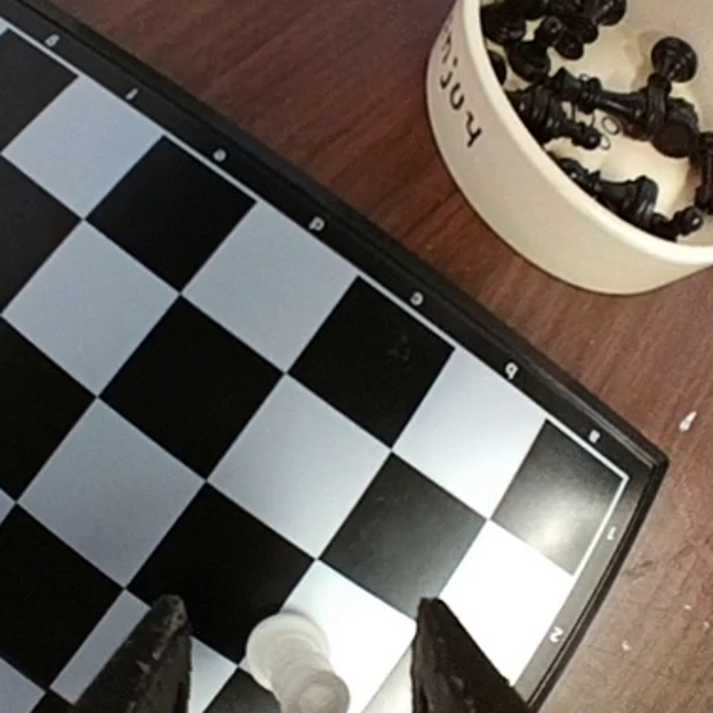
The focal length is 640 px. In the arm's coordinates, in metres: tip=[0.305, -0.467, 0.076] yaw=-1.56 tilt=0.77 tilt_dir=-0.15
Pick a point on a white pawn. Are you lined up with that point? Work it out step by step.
White pawn: at (285, 649)
Going straight down, the gripper lands at: (272, 594)
Offset right in the image ~ 0.001 m
Offset up in the image ~ -0.010 m
Image right, in the arm's axes = (cos(yaw), sin(yaw)) = (cos(-1.56), sin(-1.56)) = (0.011, -1.000)
Image up, in the arm's axes = (-sin(yaw), cos(yaw)) = (1.000, 0.011)
Move = offset right * image right + offset up * image up = 0.001 * (0.011, -1.000) + (-0.010) * (1.000, 0.011) = (-0.010, -0.001) m
New position = tip + move = (0.305, -0.467) + (-0.010, -0.001) = (0.295, -0.468) m
Length of the move = sqrt((-0.010)**2 + (-0.001)**2) = 0.010 m
Lined up (within 0.02 m)? 0.010 < 0.02, so yes
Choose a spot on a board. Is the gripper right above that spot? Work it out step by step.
Board: at (38, 357)
Going straight down, the gripper lands at: (272, 594)
Offset right in the image ~ -0.057 m
Offset up in the image ~ 0.053 m
Image right, in the arm's axes = (cos(yaw), sin(yaw)) = (cos(-1.56), sin(-1.56)) = (0.011, -1.000)
Image up, in the arm's axes = (-sin(yaw), cos(yaw)) = (1.000, 0.011)
Move = offset right * image right + offset up * image up = -0.057 * (0.011, -1.000) + 0.053 * (1.000, 0.011) = (0.052, 0.058) m
New position = tip + move = (0.305, -0.467) + (0.052, 0.058) = (0.357, -0.409) m
Length of the move = sqrt(0.052**2 + 0.058**2) = 0.078 m
Lined up (within 0.02 m)? 0.078 >= 0.02, so no
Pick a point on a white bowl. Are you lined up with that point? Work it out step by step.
White bowl: at (512, 182)
Going straight down, the gripper lands at: (272, 594)
Offset right in the image ~ 0.063 m
Offset up in the image ~ 0.106 m
Image right, in the arm's axes = (cos(yaw), sin(yaw)) = (cos(-1.56), sin(-1.56)) = (0.011, -1.000)
Image up, in the arm's axes = (-sin(yaw), cos(yaw)) = (1.000, 0.011)
Move = offset right * image right + offset up * image up = 0.063 * (0.011, -1.000) + 0.106 * (1.000, 0.011) = (0.107, -0.062) m
New position = tip + move = (0.305, -0.467) + (0.107, -0.062) = (0.412, -0.529) m
Length of the move = sqrt(0.107**2 + (-0.062)**2) = 0.124 m
Lined up (within 0.02 m)? 0.124 >= 0.02, so no
